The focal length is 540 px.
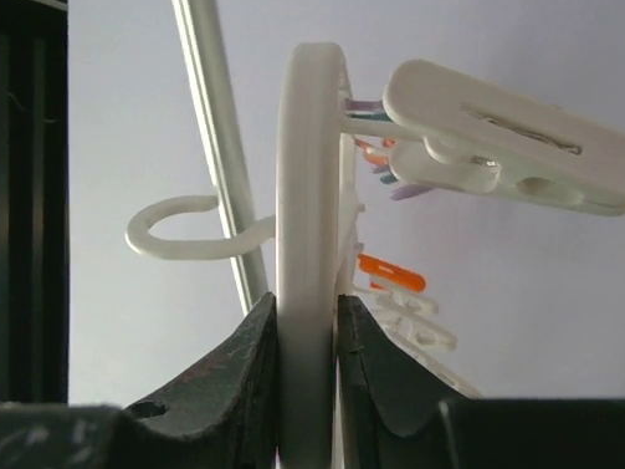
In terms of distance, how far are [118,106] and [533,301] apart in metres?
0.511

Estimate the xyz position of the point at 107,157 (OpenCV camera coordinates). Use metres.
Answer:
(-0.251, -0.094, 0.663)

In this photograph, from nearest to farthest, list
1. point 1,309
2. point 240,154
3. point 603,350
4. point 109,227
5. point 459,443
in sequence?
point 459,443
point 240,154
point 603,350
point 109,227
point 1,309

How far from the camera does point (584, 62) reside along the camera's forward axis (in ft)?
1.499

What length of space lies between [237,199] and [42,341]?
2118 mm

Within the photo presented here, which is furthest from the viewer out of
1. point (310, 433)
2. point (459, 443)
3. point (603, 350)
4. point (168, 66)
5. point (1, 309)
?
point (1, 309)

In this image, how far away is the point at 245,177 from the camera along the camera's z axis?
0.300 metres

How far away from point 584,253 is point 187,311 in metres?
0.443

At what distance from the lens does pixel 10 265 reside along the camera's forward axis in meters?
1.944

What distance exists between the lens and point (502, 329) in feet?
1.692

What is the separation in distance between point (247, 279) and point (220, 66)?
142 millimetres

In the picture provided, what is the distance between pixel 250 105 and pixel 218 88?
319mm

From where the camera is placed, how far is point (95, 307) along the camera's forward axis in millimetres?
709

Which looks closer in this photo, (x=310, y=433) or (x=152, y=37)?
(x=310, y=433)

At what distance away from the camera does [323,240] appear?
111 mm

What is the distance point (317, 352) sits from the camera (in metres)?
0.113

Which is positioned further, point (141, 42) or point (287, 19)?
point (141, 42)

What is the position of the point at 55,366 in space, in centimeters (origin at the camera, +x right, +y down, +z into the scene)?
(-102.9, 52.7, 217.9)

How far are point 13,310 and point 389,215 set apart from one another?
1872 mm

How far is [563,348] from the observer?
1.636 ft

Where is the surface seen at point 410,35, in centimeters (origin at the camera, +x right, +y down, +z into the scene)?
(9.3, -18.8, 50.3)

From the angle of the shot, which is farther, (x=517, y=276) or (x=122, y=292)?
(x=122, y=292)

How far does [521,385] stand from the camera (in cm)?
51.7
